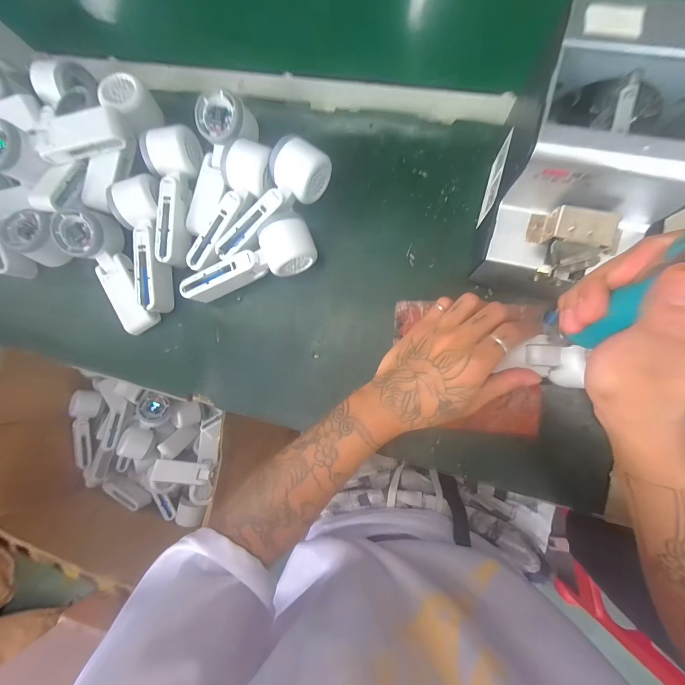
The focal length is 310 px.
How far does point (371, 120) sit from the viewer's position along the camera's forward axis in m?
0.38

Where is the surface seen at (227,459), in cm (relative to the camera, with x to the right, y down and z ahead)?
(-18.4, 18.7, 49.4)

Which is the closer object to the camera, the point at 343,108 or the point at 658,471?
the point at 658,471

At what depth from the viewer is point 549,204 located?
27.5cm

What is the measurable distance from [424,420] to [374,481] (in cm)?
28.7

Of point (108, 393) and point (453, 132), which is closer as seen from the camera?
point (453, 132)

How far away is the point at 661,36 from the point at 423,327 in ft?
0.83

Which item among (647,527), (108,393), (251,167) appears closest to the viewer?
(647,527)

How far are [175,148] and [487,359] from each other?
1.368 feet

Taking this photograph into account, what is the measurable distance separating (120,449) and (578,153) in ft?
2.61

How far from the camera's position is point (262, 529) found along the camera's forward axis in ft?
0.97

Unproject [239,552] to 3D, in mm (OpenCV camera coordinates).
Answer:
(-94, 191, 283)

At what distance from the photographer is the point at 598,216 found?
0.25 meters

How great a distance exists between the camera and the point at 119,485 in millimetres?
714

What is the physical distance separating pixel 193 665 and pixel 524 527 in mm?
458

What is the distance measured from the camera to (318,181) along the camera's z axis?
1.190ft

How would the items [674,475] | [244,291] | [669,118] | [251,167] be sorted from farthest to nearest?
[244,291] → [251,167] → [669,118] → [674,475]

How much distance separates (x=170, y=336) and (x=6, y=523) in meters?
0.56

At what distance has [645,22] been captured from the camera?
213 millimetres

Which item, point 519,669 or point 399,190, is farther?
point 399,190

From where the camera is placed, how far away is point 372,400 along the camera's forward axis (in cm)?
29.1

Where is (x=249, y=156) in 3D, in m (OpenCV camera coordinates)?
(-0.104, -0.208, 0.347)

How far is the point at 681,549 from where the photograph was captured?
213 millimetres
